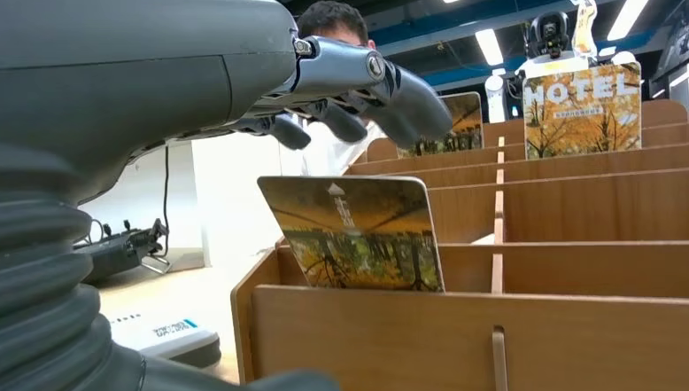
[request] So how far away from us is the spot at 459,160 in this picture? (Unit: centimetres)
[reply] Approximately 21.5 cm.
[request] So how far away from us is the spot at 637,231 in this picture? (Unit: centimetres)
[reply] Approximately 15.0 cm.
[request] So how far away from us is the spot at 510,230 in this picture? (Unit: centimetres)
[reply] Approximately 16.7 cm.
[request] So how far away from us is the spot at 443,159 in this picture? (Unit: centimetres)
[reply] Approximately 21.9 cm.
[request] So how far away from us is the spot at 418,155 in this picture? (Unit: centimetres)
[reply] Approximately 22.5 cm.
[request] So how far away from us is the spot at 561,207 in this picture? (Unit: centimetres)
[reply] Approximately 15.9 cm.
